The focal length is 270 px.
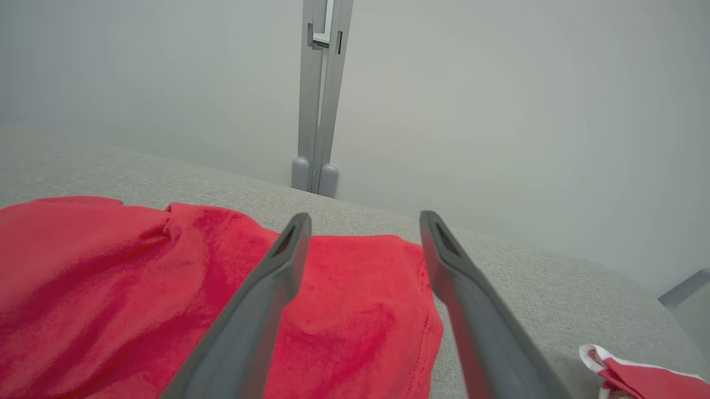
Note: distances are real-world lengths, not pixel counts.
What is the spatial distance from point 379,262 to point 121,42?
683 millimetres

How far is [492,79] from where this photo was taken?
459 mm

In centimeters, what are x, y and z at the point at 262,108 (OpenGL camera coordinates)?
(-19.1, 18.7, -56.5)

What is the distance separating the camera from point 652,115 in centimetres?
44.3

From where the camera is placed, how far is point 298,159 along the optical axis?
0.619 m

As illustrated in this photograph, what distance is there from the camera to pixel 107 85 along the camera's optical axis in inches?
23.23

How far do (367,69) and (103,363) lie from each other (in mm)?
496

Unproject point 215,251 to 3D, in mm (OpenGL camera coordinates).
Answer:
(-90, -34, -176)

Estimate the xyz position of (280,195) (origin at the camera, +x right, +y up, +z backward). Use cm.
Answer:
(-8.9, 0.4, -33.0)

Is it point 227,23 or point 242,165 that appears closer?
point 227,23

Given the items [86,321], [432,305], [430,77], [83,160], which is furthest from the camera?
[430,77]

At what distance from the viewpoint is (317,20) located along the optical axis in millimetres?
452

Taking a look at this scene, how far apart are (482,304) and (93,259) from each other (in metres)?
0.197

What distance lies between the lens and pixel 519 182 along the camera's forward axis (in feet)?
1.850

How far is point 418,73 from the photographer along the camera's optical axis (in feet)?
1.554

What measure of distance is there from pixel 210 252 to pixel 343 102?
0.425m

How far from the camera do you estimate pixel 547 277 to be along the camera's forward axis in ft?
0.985

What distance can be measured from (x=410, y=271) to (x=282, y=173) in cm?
51.1

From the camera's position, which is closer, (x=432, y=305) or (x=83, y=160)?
(x=432, y=305)

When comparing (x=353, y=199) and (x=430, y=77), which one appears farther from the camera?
(x=353, y=199)

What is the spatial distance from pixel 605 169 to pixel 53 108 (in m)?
1.272

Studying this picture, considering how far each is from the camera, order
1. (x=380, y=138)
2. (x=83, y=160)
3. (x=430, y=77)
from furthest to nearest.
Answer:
(x=380, y=138)
(x=430, y=77)
(x=83, y=160)

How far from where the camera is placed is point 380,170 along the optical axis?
608mm
